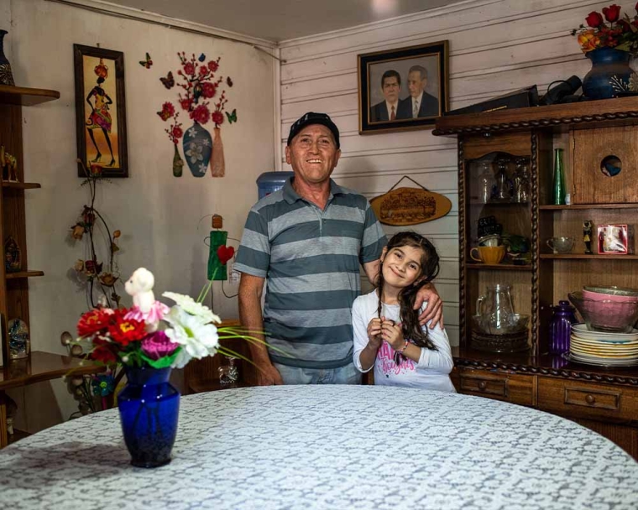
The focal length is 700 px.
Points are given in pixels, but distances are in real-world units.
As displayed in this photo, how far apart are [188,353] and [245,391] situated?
777 millimetres

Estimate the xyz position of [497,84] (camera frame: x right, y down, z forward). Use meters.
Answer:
(0.97, -0.93, 3.79)

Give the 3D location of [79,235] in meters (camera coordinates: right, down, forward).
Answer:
(-1.19, -0.10, 3.46)

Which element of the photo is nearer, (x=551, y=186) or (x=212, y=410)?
(x=212, y=410)

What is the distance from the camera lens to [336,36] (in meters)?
4.45

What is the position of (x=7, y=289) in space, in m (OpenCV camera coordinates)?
(-1.47, 0.16, 3.28)

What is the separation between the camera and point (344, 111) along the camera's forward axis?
4465 mm

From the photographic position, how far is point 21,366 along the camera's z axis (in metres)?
3.00

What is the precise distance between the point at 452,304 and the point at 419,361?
171 cm

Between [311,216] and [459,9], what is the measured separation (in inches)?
74.4

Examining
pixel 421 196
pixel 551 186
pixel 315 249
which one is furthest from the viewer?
pixel 421 196

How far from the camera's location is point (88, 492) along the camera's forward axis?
1389mm

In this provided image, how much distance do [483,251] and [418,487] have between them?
7.33 feet

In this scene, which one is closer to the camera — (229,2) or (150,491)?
(150,491)

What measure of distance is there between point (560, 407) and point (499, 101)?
4.75 feet

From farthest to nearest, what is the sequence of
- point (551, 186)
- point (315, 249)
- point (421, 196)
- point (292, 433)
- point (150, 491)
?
point (421, 196) → point (551, 186) → point (315, 249) → point (292, 433) → point (150, 491)

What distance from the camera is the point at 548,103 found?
3.23 m

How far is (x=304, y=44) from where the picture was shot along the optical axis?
182 inches

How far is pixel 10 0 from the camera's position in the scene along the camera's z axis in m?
3.29

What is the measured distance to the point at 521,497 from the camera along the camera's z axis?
4.39ft

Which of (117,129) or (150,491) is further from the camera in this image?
(117,129)

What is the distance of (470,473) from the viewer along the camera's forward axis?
1.46 meters

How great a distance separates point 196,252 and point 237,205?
0.47 meters
